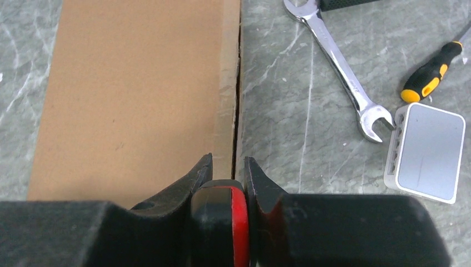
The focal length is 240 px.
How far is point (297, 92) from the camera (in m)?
0.300
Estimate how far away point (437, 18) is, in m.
0.323
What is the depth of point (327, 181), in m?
0.284
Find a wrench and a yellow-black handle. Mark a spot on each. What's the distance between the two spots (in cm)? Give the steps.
Wrench: at (371, 112), depth ≈ 29.0 cm
Yellow-black handle: at (422, 83), depth ≈ 27.6 cm
Difference across the image ≈ 6.2 cm
Depth difference = 29.0 - 27.6 = 1.4 cm
Distance = sqrt(difference across the image^2 + depth difference^2) = sqrt(6.2^2 + 1.4^2) = 6.4 cm
